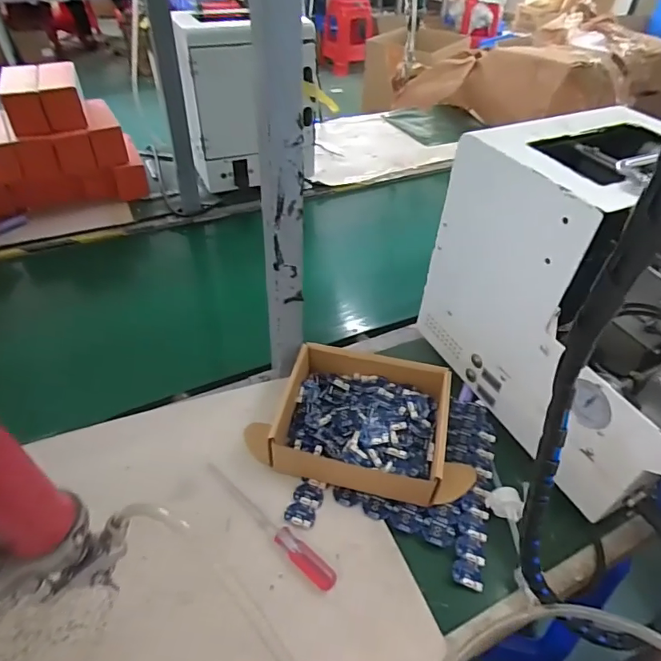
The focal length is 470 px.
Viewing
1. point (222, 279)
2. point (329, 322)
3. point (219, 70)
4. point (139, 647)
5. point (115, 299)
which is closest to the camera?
point (139, 647)

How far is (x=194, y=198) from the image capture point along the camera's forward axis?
2.837 feet

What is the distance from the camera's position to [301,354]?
1.741ft

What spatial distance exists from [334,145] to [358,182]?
212 mm

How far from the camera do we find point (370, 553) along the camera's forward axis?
432 mm

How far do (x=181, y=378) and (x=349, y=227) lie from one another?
0.580 m

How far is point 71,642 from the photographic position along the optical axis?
372 millimetres

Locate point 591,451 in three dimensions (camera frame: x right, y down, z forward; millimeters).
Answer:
(235, 109, 425)

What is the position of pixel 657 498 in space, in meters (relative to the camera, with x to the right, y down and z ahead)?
(0.293, 0.151, 0.423)

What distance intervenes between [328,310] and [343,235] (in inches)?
8.04

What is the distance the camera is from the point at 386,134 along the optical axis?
1.182 m

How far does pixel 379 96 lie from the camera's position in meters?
2.628

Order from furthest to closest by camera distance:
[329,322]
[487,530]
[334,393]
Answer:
[329,322], [334,393], [487,530]

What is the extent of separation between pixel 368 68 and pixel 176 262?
2086mm

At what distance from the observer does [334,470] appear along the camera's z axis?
47.1 centimetres

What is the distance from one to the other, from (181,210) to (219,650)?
719 millimetres

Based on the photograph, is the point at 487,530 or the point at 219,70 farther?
the point at 219,70

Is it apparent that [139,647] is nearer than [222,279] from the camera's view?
Yes

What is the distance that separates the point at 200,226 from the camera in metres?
0.901

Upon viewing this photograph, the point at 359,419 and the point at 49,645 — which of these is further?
the point at 359,419

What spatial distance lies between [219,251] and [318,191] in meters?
0.237

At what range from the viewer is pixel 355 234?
1.269m

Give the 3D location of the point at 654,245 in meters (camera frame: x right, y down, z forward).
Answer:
(0.116, -0.031, 0.169)
